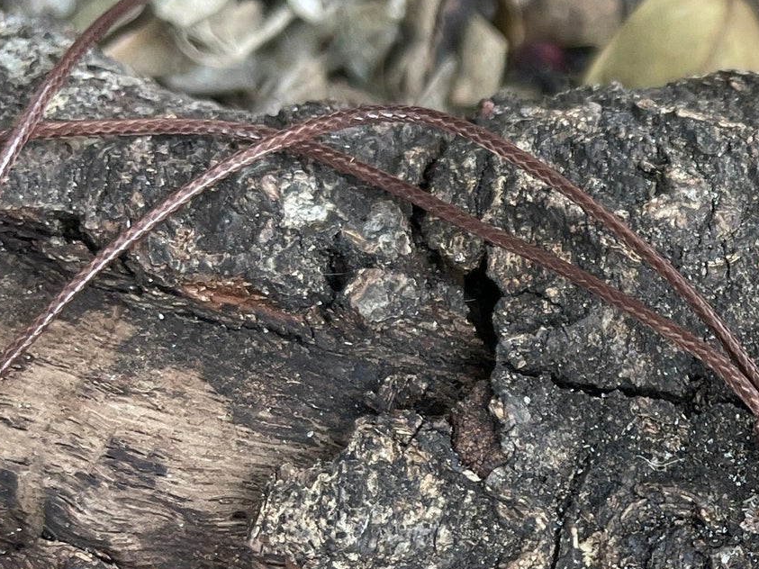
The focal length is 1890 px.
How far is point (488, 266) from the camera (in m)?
0.172
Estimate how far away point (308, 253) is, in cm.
17.1
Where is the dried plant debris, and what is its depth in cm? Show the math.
Location: (686, 36)
Edges: (590, 67), (756, 18)
Span in the image = √((756 − 590)² + (67 − 18)²) = 173 px
Real span ≈ 2.2 cm
Distance from the camera = focal length × real span / span in the image = 1890 × 2.2 / 173 = 24.0 cm
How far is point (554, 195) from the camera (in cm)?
17.3
